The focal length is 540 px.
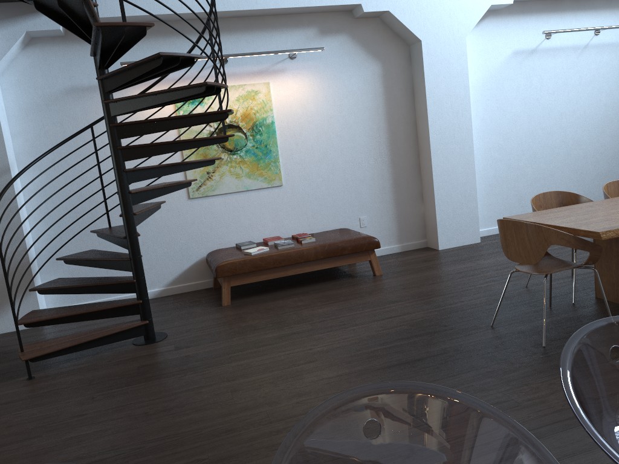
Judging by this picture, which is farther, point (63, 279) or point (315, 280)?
point (315, 280)

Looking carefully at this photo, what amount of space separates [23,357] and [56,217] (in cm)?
206

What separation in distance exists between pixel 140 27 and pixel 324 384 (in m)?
2.62

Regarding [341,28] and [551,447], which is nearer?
[551,447]

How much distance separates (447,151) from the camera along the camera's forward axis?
661 centimetres

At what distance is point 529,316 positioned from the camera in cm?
412

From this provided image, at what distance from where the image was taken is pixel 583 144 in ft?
24.7

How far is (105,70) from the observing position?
430 centimetres

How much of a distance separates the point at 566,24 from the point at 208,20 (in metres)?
5.09

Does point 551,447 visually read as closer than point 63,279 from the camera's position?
Yes

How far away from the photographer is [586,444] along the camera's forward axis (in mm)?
2463

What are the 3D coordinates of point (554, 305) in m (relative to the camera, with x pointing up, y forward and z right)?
(-0.59, 4.30, 1.97)

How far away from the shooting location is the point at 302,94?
631 centimetres

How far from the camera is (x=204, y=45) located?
593 cm

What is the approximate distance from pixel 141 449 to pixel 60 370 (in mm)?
1694

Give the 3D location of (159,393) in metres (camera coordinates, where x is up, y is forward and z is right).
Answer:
(-1.07, 3.57, -1.00)

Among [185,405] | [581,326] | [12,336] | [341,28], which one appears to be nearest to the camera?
[185,405]

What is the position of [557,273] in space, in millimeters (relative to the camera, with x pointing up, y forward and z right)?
(-402, 5131, 2375)

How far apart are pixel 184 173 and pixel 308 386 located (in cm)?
341

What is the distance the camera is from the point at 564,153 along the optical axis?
24.5 feet

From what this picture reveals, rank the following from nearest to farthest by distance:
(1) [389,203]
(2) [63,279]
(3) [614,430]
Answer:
(3) [614,430] → (2) [63,279] → (1) [389,203]

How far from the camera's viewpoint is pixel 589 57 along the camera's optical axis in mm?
7379

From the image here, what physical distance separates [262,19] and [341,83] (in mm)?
1173
